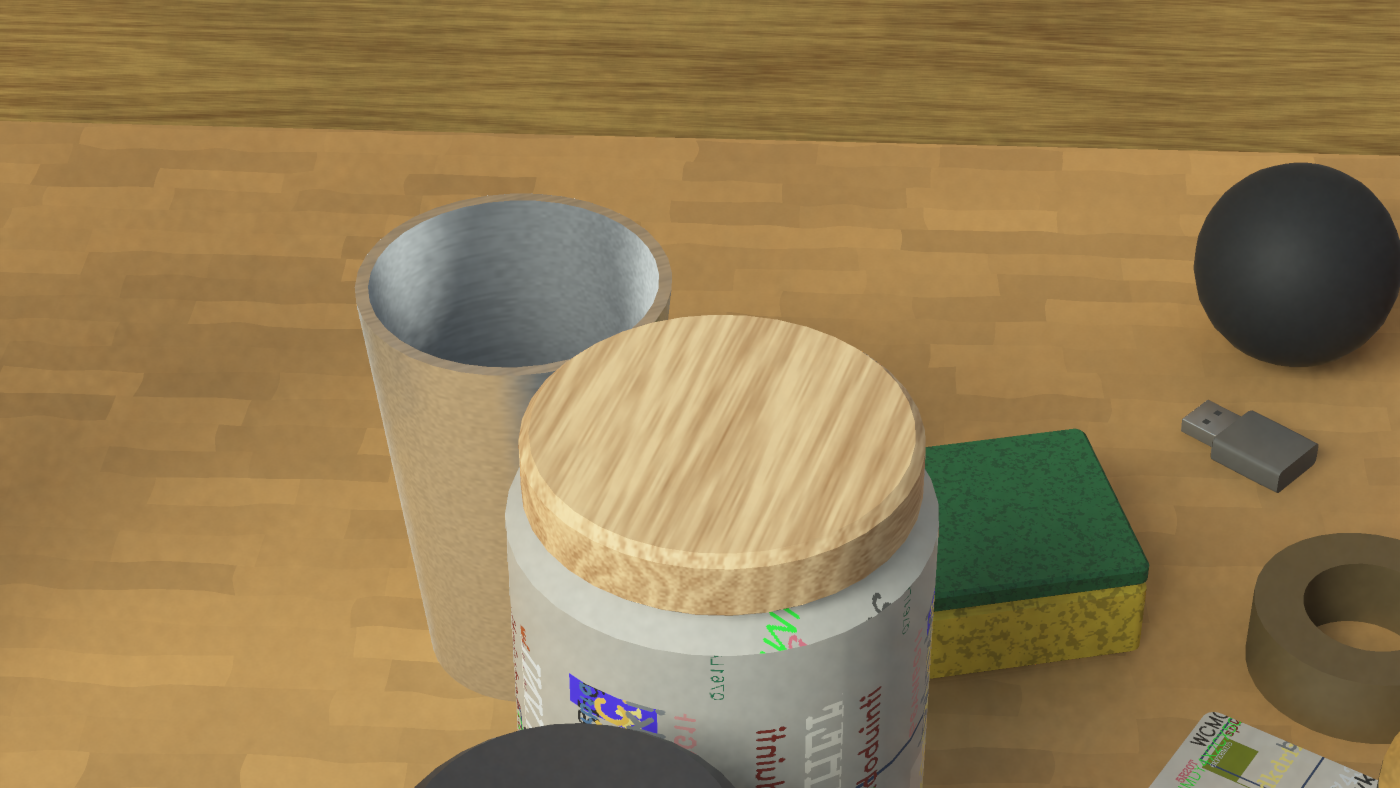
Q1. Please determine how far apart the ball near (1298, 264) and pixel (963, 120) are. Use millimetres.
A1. 370mm.

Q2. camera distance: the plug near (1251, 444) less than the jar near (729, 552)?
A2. No.

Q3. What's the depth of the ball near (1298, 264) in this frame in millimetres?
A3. 749mm.

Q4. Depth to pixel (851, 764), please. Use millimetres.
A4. 539mm.

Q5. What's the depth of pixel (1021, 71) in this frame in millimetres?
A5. 1092mm.

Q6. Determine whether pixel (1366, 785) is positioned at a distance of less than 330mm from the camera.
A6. No.

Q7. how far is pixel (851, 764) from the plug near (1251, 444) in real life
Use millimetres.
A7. 246mm.

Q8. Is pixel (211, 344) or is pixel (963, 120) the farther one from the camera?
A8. Pixel (963, 120).

